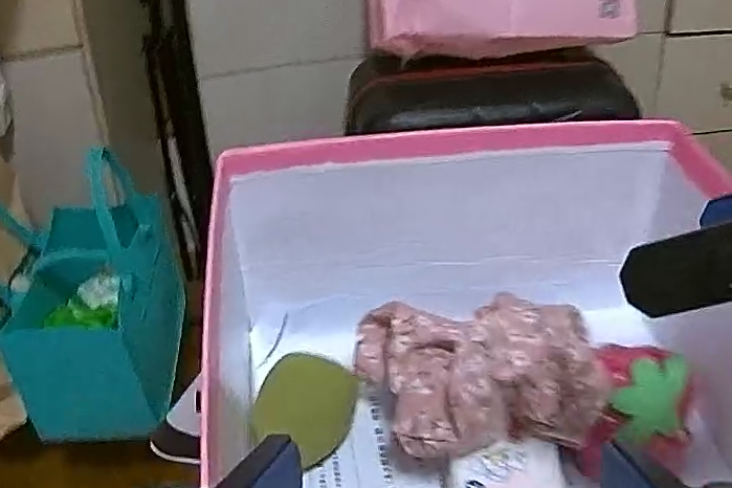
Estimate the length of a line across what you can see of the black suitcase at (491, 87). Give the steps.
Actual size ≈ 34.4 cm
Opposite edges: (348, 95), (621, 80)
Size in the image = √((621 - 348)² + (95 - 80)²) = 273 px
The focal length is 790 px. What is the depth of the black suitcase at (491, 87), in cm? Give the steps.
Depth = focal length · actual size / size in the image = 790 · 34.4 / 273 = 99.5 cm
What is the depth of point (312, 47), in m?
1.02
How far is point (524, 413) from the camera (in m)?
0.27
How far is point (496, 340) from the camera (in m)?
0.27
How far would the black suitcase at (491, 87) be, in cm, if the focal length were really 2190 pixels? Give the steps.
Depth = focal length · actual size / size in the image = 2190 · 34.4 / 273 = 276.0 cm
